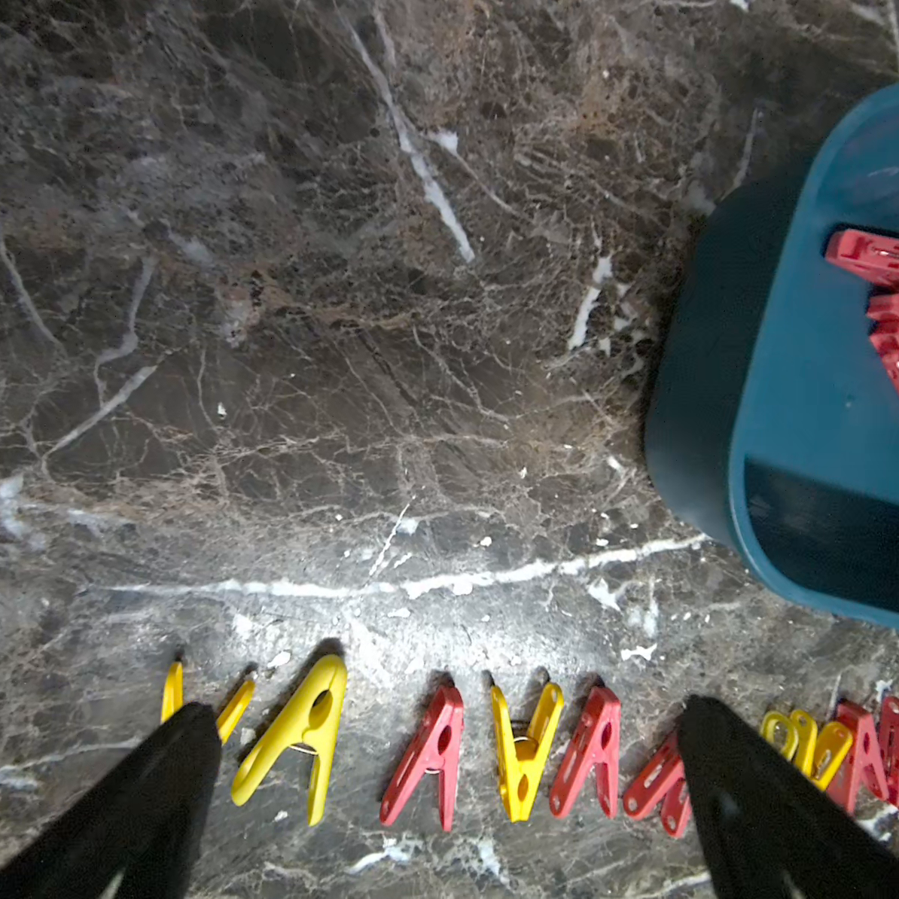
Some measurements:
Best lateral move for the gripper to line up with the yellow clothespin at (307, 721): left.
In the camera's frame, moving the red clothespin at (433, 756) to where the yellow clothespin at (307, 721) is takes 4.7 cm to the left, 2.2 cm up and 1.6 cm back.
